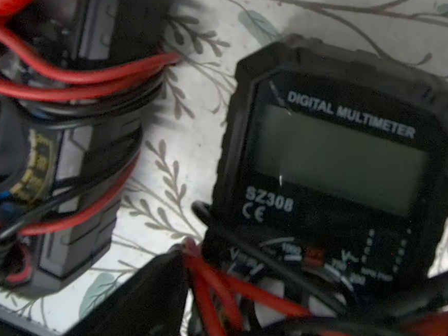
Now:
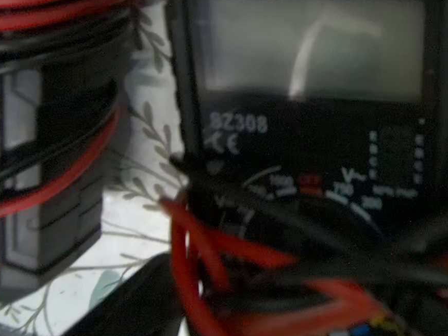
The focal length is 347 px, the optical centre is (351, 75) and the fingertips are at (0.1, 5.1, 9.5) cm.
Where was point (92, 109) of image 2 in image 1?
[122, 149]
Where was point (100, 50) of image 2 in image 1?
[138, 109]
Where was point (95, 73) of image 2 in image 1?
[129, 123]
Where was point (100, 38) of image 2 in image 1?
[141, 102]
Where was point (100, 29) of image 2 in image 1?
[143, 95]
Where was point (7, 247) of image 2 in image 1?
[42, 255]
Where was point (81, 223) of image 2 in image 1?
[98, 238]
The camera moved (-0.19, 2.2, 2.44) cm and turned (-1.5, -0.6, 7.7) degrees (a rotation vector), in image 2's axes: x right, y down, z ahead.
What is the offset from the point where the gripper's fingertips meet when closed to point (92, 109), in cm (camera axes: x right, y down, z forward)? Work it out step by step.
Match in image 1: (122, 149)
Lens distortion: small
Without the rotation = (122, 149) rotated by (1.5, 0.6, -7.7) degrees = (140, 168)
Shift in y = 168 - 109 = 59 px
Pixels from centre = 168 - 75 = 93 px
Depth = (focal length * move down - pixels from centre * move ahead) / shift = (347 * 2.2 - 93 * 2.44) / 59 = (763.4 - 226.92) / 59 = 536.48 / 59 = 9.1 cm
Right of the camera = (x - centre x) * depth / focal length = (92 - 351) * 9.1 / 347 = -6.8 cm
Down from the camera = (y - centre y) * depth / focal length = (109 - 75) * 9.1 / 347 = 0.9 cm
Offset = (right, down, depth) - fingertips = (-6.8, 0.9, 9.1) - (0.1, 5.1, 9.5) = (-6.9, -4.2, -0.4) cm
Is that point where the fingertips would close? no
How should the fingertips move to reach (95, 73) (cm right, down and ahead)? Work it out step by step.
Match in image 1: (129, 123)
Lens distortion: small
Without the rotation = (129, 123) rotated by (1.5, 0.6, -7.7) degrees = (143, 142)
Shift in y = 142 - 73 = 69 px
Pixels from centre = 142 - 75 = 67 px
Depth = (focal length * move down - pixels from centre * move ahead) / shift = (347 * 2.2 - 67 * 2.44) / 69 = (763.4 - 163.48) / 69 = 599.92 / 69 = 8.7 cm
Right of the camera = (x - centre x) * depth / focal length = (95 - 351) * 8.7 / 347 = -6.4 cm
Down from the camera = (y - centre y) * depth / focal length = (73 - 75) * 8.7 / 347 = -0.1 cm
Offset = (right, down, depth) - fingertips = (-6.4, -0.1, 8.7) - (0.1, 5.1, 9.5) = (-6.5, -5.2, -0.8) cm
Is that point where the fingertips would close? no
